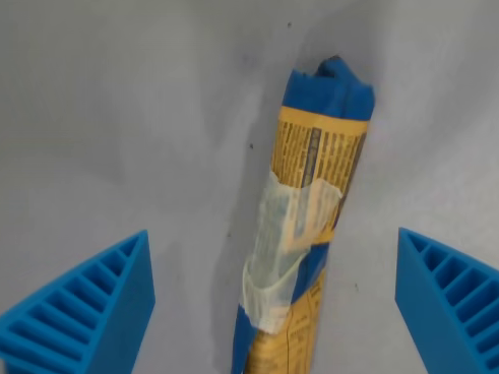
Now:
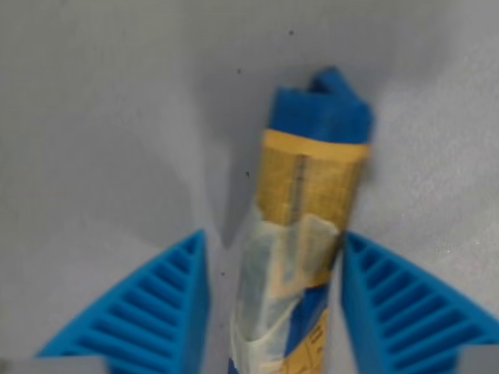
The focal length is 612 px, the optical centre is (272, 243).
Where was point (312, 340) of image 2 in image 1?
[312, 294]
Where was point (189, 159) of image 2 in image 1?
[214, 131]
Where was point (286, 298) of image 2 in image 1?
[296, 251]
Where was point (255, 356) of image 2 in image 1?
[267, 301]
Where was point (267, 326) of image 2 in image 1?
[279, 275]
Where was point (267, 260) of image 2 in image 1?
[280, 219]
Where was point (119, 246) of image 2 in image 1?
[148, 206]
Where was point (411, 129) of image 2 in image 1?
[406, 115]
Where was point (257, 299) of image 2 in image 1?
[270, 252]
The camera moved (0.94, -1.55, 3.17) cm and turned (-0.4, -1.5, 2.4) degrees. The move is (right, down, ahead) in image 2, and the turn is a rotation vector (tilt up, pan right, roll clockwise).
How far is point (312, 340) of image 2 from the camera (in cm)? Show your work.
Match in image 1: (312, 294)
Lens distortion: small
With the camera's turn undone = (312, 294) rotated by (0.4, 1.5, -2.4) degrees = (330, 288)
Shift in y = 288 - 340 = -52 px
Pixels from centre = 288 - 243 = 45 px
Depth = (focal length * move down - pixels from centre * move ahead) / shift = (612 * (-1.55) - 45 * 3.17) / (-52) = (-948.6 - 142.65) / (-52) = -1091.25 / (-52) = 21.0 cm
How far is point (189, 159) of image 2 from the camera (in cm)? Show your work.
Match in image 1: (214, 131)
Lens distortion: small
With the camera's turn undone = (214, 131) rotated by (0.4, 1.5, -2.4) degrees = (225, 129)
Shift in x = 225 - 189 = 36 px
Pixels from centre = 225 - 272 = -47 px
Depth = (focal length * move right - pixels from centre * move ahead) / shift = (612 * 0.94 - (-47) * 3.17) / 36 = (575.28 - (-148.99)) / 36 = 724.27 / 36 = 20.1 cm
